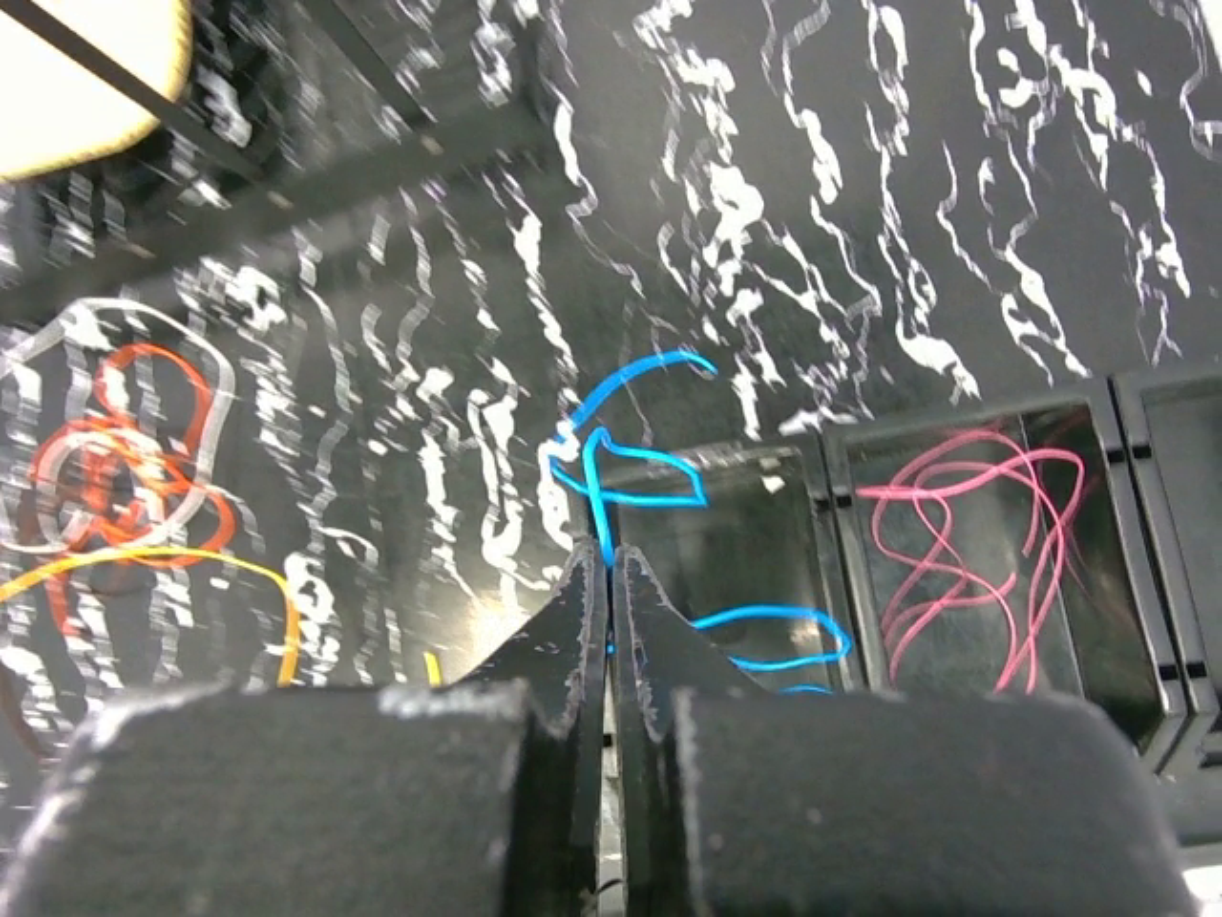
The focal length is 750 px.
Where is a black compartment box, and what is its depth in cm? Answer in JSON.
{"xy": [1104, 650], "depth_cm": 34.1}
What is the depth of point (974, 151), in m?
0.408
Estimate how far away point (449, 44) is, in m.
0.477
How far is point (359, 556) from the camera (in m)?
0.455
